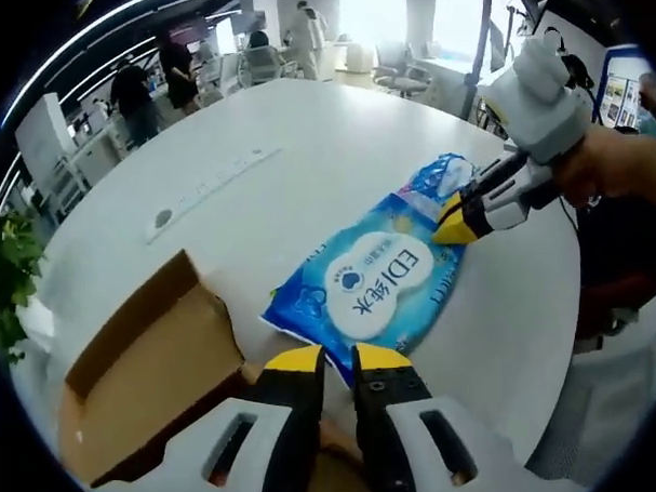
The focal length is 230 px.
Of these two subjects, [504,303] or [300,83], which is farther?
[300,83]

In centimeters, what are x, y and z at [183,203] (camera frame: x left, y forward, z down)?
(24.6, 32.6, -7.0)

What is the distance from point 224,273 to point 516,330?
337mm

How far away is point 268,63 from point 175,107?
3.890 feet

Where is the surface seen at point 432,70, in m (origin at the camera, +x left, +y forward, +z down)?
(-0.915, 1.432, -1.574)

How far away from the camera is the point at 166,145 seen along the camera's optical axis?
508 millimetres

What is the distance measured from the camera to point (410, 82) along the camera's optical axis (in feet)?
6.068

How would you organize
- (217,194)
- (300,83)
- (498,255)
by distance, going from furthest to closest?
(300,83) > (217,194) > (498,255)

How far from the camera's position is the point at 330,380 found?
0.173m

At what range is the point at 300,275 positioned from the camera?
0.198 meters

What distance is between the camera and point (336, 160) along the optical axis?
0.356m

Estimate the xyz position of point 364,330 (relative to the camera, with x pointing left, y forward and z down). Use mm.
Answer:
(-28, 169, 66)

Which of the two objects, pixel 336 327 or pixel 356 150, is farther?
pixel 356 150

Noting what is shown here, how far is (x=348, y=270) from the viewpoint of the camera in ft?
0.645

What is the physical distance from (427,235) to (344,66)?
4.785 metres

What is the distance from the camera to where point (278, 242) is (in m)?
0.264

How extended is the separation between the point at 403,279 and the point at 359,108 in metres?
0.492

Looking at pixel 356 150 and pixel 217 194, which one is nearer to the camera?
pixel 217 194

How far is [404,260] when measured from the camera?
0.198 meters

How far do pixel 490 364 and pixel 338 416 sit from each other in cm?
15.2

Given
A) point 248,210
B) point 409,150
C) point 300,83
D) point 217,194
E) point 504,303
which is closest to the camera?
point 504,303

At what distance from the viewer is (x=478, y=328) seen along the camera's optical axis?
18.4cm

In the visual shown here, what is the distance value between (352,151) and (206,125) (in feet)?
1.555
